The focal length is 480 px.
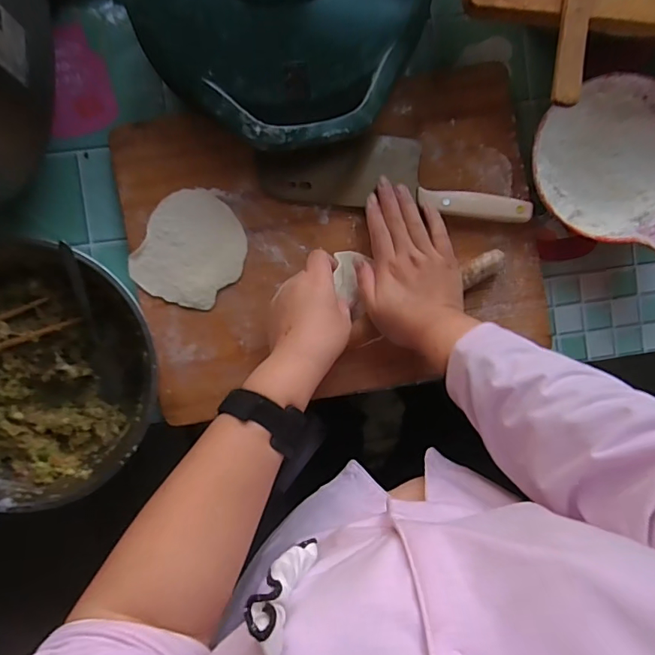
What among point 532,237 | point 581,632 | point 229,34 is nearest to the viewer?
point 581,632

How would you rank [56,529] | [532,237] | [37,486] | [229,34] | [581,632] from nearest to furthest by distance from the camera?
[581,632], [229,34], [37,486], [532,237], [56,529]

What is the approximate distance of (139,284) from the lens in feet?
1.64

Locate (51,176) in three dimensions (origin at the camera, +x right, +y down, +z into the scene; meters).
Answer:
(-0.295, -0.161, 0.510)

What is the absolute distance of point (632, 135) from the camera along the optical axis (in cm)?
50.8

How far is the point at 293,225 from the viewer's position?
512mm

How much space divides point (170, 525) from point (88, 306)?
258 millimetres

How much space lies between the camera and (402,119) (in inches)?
20.08

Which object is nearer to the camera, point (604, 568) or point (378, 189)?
point (604, 568)

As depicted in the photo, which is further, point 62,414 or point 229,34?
point 62,414

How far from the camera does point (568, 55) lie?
1.310ft

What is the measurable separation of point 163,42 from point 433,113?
277 millimetres

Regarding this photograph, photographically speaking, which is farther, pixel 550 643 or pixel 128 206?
pixel 128 206

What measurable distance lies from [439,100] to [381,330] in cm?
25.9

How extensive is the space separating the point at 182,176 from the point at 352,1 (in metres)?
0.23

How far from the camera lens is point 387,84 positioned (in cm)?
43.6

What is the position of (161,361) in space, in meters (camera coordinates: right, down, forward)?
(-0.178, 0.036, 0.510)

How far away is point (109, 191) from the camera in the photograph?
531 mm

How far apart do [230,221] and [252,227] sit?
2.4 centimetres

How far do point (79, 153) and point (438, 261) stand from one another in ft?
1.31

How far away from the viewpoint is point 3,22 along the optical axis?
364mm

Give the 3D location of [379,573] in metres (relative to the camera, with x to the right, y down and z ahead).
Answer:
(0.022, 0.106, 0.205)

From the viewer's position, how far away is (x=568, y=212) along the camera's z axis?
1.623ft
